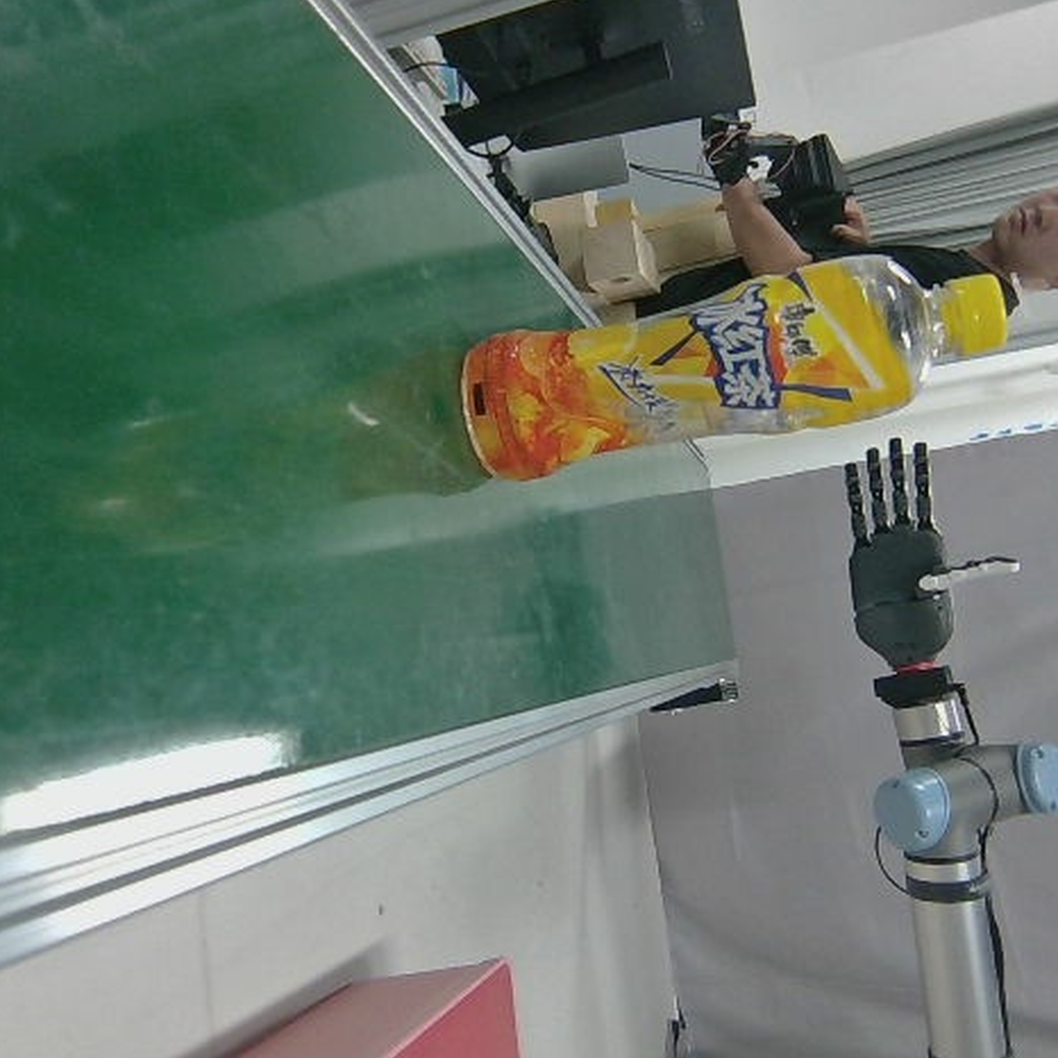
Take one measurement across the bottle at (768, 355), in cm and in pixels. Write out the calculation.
Real size ≈ 21.8 cm
Endpoints: (467, 416), (1005, 308)
Size in pixels = √((1005 − 467)² + (416 − 308)²) = 549 px
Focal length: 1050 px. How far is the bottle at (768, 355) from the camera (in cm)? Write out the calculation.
Depth = focal length × real size / size in pixels = 1050 × 21.8 / 549 = 41.7 cm
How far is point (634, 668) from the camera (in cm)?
70.7
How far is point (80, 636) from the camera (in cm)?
18.9
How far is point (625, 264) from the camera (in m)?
1.796
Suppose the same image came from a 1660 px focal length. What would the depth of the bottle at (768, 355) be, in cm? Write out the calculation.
Depth = focal length × real size / size in pixels = 1660 × 21.8 / 549 = 65.9 cm
